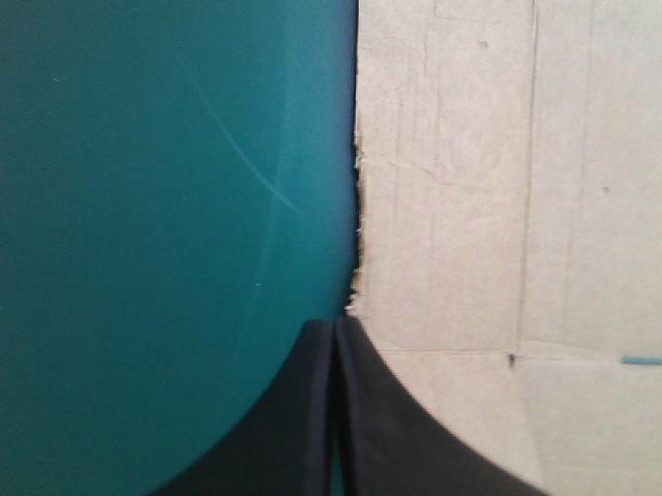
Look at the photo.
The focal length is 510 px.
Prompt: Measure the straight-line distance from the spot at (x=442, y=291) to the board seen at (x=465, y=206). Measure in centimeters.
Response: 5.0 cm

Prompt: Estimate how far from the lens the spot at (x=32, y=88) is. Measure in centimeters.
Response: 29.6 cm

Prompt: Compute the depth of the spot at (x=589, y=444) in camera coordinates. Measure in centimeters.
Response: 28.7 cm

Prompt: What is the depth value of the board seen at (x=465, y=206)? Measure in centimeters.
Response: 28.6 cm

